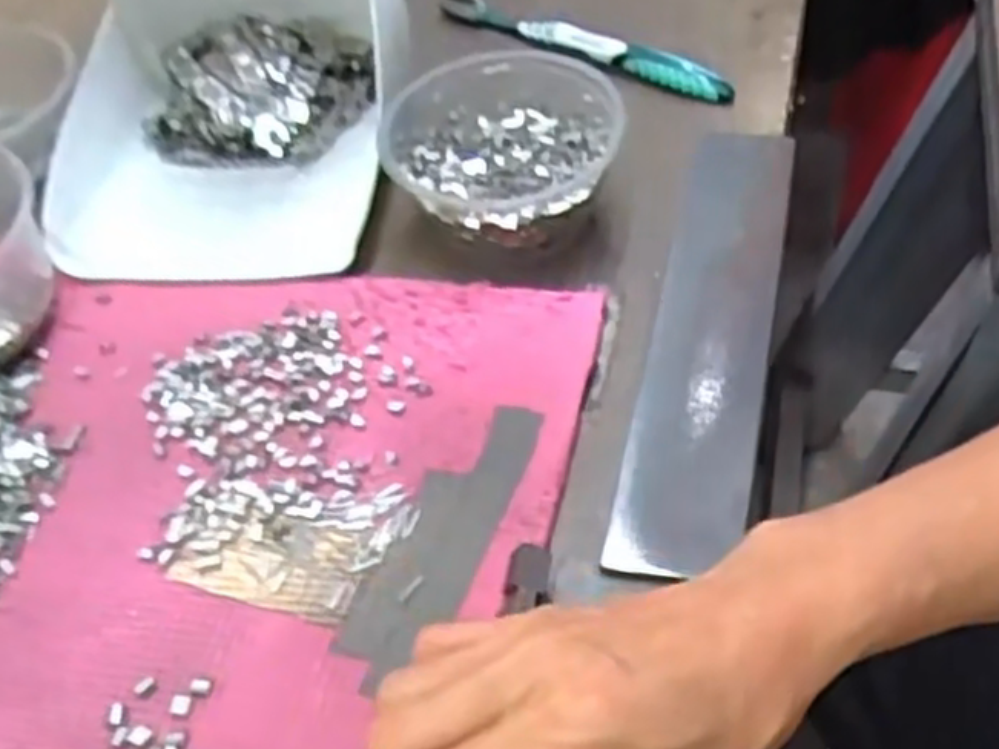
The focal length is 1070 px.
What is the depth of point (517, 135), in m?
0.466
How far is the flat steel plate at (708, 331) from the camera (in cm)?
45.3
